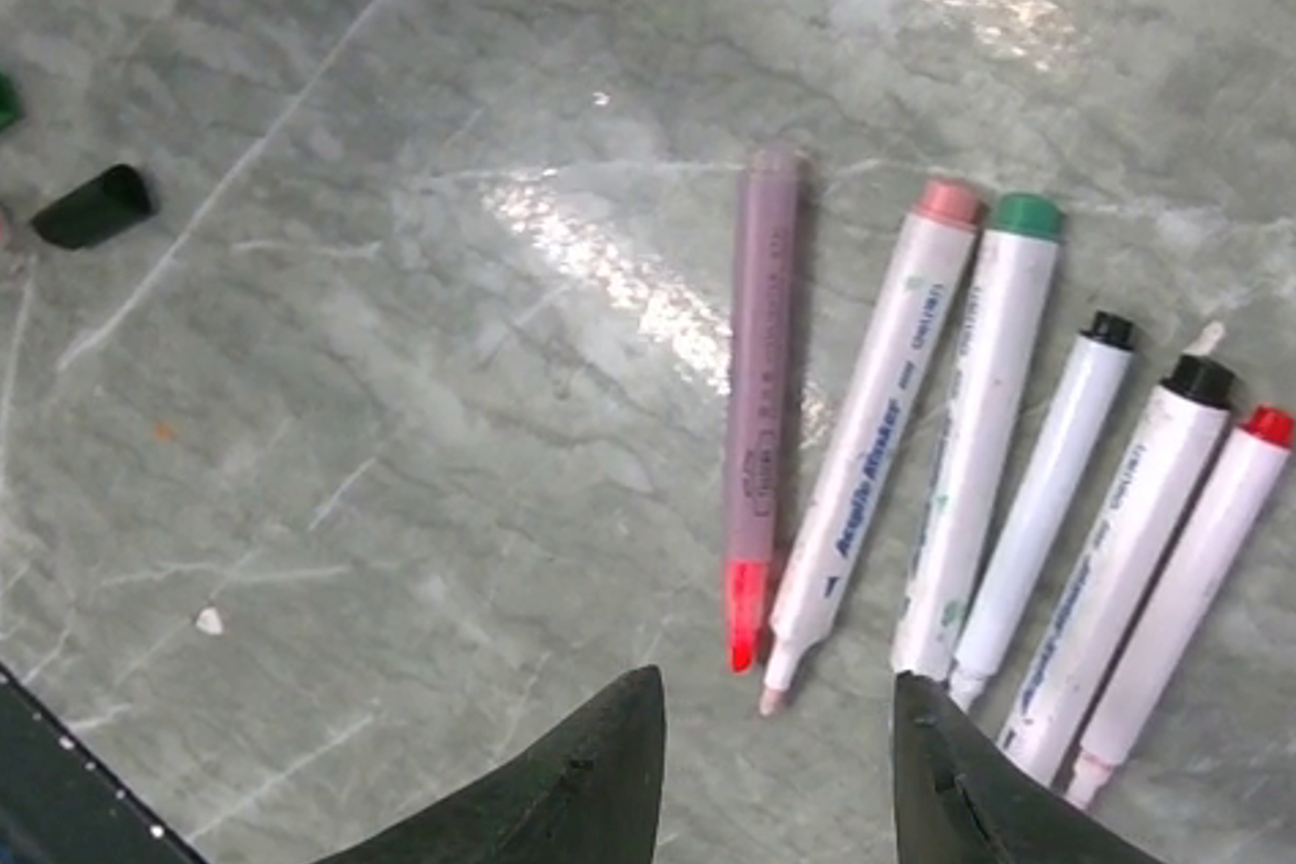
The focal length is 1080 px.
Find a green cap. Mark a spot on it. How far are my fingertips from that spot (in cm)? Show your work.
Where the fingertips would meet: pixel (771, 699), depth ≈ 14.9 cm
Green cap: pixel (1023, 214), depth ≈ 18.6 cm
Forward = object depth − fingertip depth = 18.6 − 14.9 = 3.7 cm
Right of the fingertips ≈ 4.2 cm
Down from the fingertips ≈ -7.9 cm
Straight-line distance = √(forward² + right² + down²) = √(3.7² + 4.2² + (-7.9)²) = 9.7 cm
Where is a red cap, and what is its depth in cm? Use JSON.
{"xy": [1267, 422], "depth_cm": 18.2}
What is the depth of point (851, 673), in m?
0.228
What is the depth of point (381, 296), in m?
0.250
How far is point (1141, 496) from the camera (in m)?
0.189
